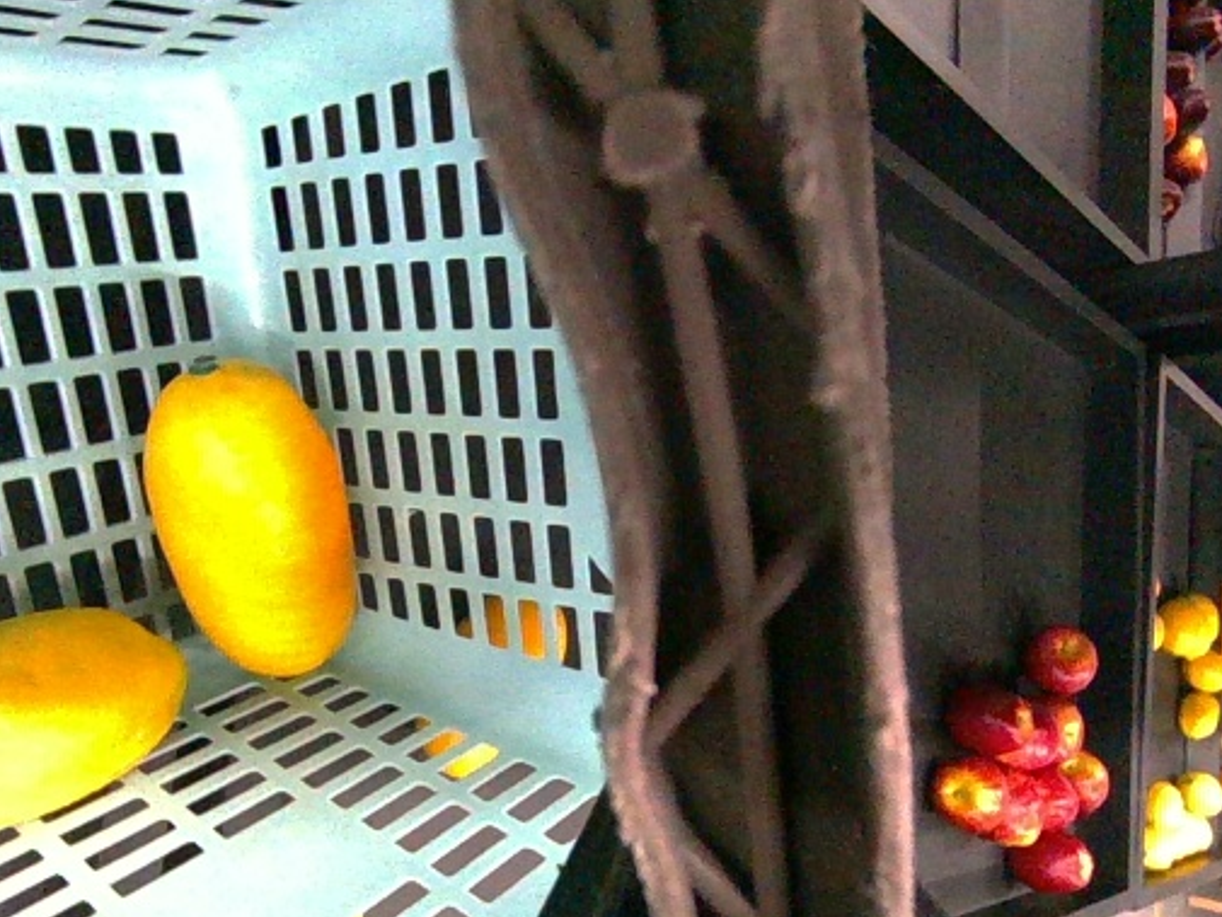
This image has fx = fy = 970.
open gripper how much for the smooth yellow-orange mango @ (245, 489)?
About 0.055 metres.
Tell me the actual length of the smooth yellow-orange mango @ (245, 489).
About 0.099 metres.
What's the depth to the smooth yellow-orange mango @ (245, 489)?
About 0.275 metres.
